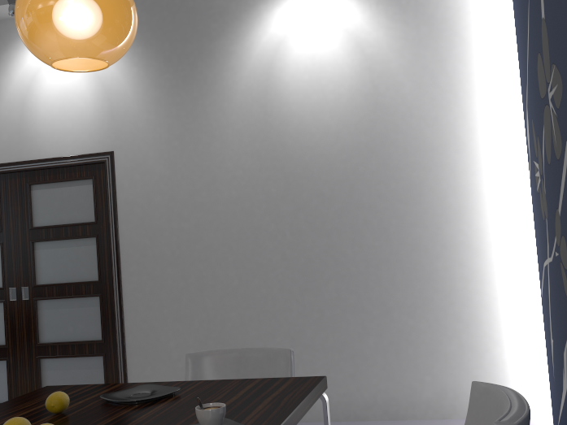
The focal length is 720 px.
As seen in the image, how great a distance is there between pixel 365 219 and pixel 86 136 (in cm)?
224

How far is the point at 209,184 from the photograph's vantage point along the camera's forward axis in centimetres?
531

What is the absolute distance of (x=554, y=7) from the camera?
2855 millimetres

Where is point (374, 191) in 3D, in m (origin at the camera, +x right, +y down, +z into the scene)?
(0.64, -0.15, 5.01)

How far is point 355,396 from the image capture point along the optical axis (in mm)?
5016

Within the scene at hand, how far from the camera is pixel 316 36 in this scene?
514 centimetres

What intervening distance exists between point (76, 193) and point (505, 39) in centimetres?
336

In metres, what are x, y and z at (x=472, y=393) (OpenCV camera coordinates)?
(0.58, 0.56, 2.22)

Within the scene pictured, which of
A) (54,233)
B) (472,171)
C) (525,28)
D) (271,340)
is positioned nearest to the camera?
(525,28)

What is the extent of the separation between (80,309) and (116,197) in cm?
91

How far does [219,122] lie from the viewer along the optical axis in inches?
209

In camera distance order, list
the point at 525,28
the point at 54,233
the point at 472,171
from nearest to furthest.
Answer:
the point at 525,28, the point at 472,171, the point at 54,233

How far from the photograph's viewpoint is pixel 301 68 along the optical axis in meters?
5.16

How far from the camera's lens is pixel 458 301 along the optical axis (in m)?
4.86

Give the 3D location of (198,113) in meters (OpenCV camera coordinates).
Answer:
(-0.63, -0.73, 5.34)

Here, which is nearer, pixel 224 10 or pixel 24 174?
pixel 224 10

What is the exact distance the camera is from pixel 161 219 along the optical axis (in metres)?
5.39

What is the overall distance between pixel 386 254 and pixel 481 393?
283 centimetres

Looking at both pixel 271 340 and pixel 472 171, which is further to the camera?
pixel 271 340

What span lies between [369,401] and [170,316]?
1.57 m

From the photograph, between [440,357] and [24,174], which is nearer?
[440,357]

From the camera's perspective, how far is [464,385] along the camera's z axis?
4842 mm

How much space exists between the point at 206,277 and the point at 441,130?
1.99 m
